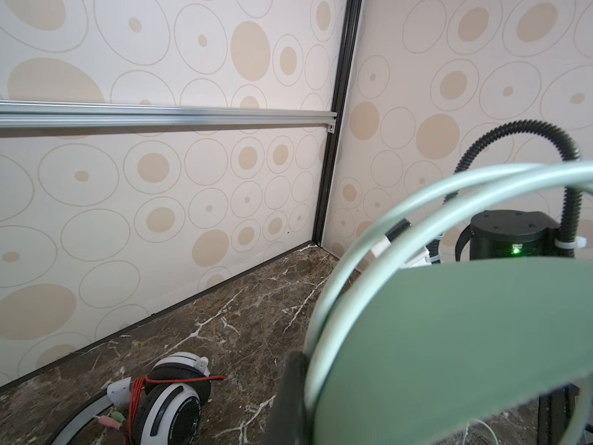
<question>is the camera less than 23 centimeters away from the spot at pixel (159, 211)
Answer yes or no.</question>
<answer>No.</answer>
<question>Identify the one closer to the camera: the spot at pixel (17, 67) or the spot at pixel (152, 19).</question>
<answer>spot at pixel (17, 67)</answer>
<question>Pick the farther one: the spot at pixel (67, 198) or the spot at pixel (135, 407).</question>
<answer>spot at pixel (67, 198)</answer>
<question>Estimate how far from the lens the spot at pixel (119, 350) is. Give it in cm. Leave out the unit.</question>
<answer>52.8</answer>
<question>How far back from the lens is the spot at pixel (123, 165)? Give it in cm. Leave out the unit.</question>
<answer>48.2</answer>
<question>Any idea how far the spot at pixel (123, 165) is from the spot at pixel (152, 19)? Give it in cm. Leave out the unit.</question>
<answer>23.8</answer>
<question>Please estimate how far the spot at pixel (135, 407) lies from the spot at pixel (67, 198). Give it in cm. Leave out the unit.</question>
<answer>33.7</answer>
